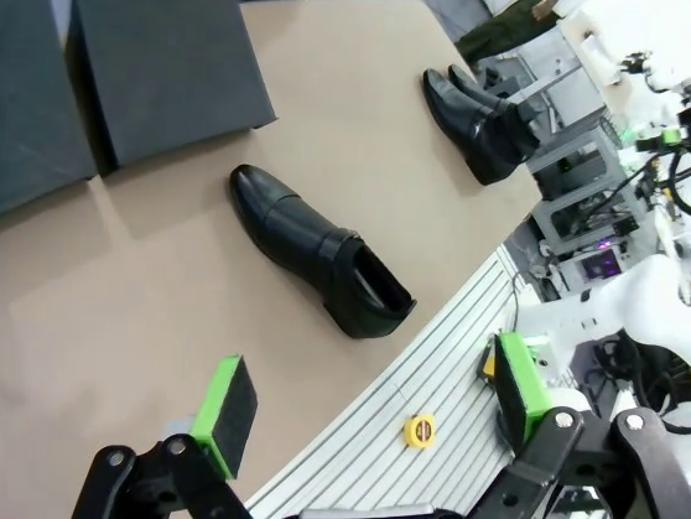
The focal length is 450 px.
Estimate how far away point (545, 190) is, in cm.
290.7
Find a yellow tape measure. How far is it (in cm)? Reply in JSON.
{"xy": [420, 430], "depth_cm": 73.7}
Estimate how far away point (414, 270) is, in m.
0.695
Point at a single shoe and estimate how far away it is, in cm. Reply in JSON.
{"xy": [321, 249], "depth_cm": 49.8}
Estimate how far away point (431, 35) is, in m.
1.010
